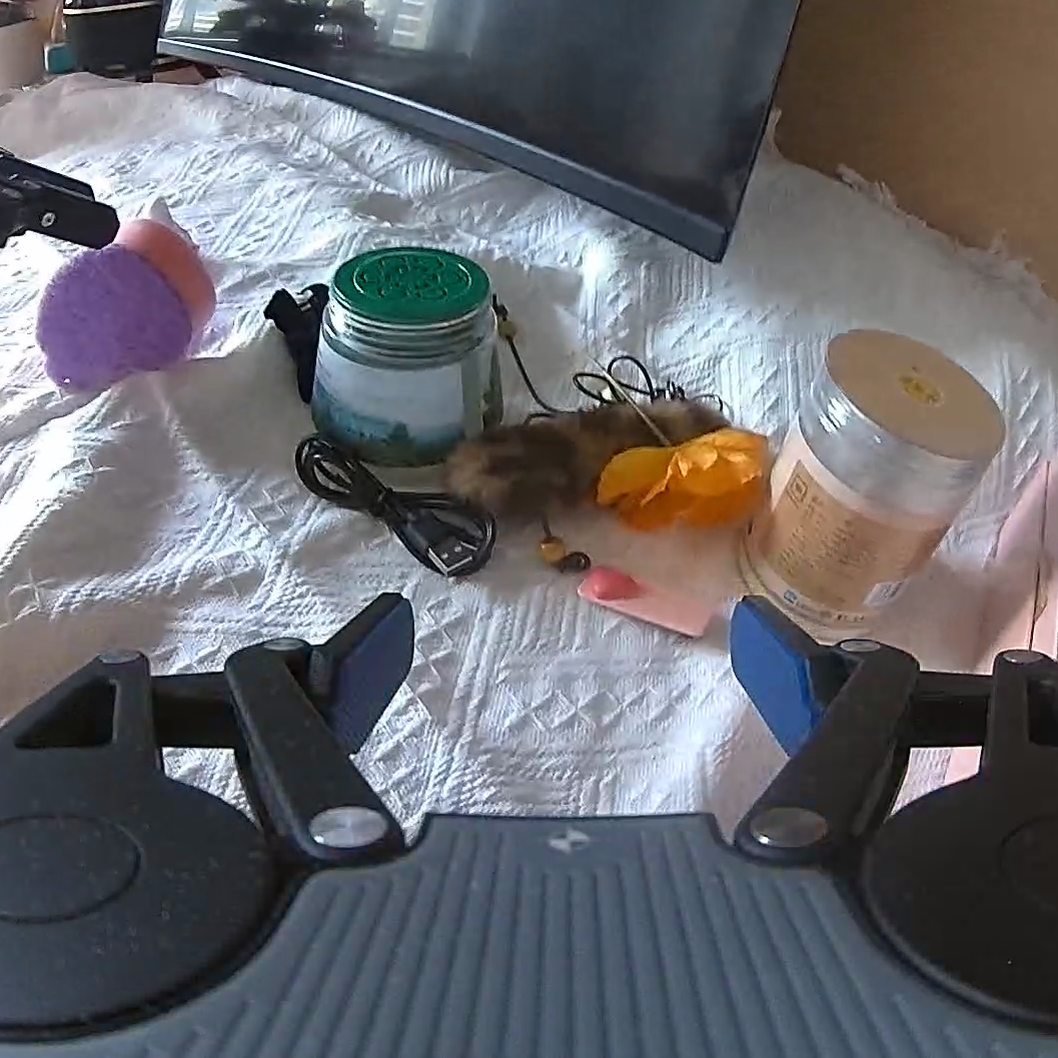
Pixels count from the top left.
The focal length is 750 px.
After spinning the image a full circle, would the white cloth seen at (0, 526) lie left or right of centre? left
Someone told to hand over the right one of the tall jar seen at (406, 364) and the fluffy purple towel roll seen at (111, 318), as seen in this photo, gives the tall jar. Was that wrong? no
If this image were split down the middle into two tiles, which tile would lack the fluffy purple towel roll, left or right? right
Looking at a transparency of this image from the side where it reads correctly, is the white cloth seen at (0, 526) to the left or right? left
